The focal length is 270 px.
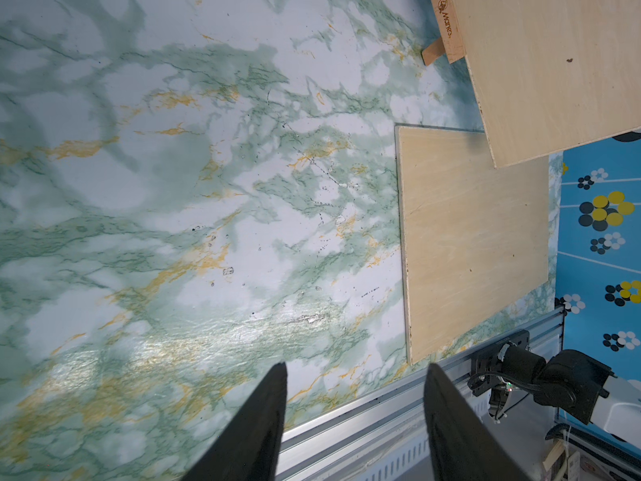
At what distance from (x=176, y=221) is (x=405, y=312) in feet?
0.931

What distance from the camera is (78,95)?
0.634 feet

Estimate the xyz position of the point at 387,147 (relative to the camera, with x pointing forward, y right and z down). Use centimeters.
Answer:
(32.0, 8.4, -10.8)

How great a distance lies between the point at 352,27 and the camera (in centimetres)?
28.3

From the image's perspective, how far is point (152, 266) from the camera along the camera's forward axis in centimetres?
22.3

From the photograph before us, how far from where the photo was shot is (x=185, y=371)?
9.53 inches

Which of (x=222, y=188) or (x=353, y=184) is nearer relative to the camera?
(x=222, y=188)

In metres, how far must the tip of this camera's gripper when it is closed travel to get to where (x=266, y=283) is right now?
0.180

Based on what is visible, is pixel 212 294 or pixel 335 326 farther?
pixel 335 326

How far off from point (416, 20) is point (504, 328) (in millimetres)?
528

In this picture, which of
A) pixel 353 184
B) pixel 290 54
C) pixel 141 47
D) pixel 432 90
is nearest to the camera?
pixel 141 47

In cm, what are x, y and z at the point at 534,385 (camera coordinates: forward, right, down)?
(41.6, 35.3, 22.3)

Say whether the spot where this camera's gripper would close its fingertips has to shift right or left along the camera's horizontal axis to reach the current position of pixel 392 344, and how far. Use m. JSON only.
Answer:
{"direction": "right", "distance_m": 0.086}

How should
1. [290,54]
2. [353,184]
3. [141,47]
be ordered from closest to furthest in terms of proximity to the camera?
[141,47]
[290,54]
[353,184]

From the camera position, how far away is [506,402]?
1.658 feet

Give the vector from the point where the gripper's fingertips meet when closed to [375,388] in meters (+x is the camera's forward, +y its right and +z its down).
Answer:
(0.249, 0.060, 0.130)

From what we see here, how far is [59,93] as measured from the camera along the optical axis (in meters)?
0.190

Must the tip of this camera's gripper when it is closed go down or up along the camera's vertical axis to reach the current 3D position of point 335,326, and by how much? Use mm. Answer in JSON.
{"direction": "down", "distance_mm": 45}

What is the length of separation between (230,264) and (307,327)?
0.103 meters

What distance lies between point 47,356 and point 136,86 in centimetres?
18.1

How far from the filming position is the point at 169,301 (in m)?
0.231

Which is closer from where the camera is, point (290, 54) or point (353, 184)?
point (290, 54)

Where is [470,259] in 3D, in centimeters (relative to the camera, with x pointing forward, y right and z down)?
(42.2, 25.0, 3.0)

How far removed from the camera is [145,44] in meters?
0.206

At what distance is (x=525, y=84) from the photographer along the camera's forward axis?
28.0cm

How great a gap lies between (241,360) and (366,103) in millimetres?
283

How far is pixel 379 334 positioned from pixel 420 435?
0.178 meters
